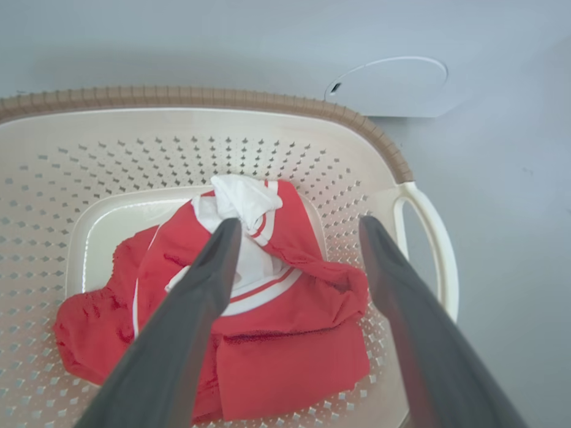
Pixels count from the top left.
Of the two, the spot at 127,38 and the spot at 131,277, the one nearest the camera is the spot at 127,38.
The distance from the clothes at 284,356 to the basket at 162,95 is 20 cm.
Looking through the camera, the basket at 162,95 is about 20 cm away.
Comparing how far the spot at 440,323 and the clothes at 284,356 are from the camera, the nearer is the spot at 440,323.
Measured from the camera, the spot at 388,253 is 9 cm away.
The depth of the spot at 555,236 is 42 cm.
